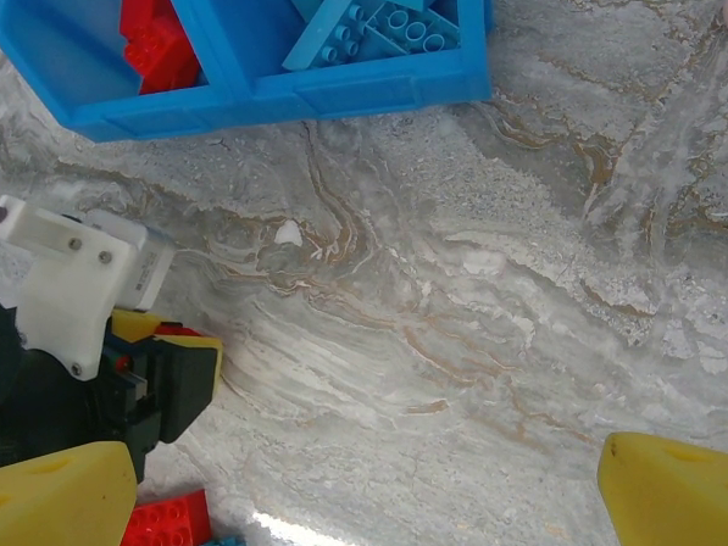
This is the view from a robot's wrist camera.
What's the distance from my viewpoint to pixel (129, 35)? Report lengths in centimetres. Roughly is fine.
approximately 38cm

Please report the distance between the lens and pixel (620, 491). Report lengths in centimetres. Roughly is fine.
approximately 9cm

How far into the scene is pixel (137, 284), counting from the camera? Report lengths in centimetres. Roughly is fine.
approximately 24cm

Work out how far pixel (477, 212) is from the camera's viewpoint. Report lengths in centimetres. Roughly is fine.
approximately 29cm

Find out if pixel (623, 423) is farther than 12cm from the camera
yep

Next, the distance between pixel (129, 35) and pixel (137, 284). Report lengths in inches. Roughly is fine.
approximately 10in

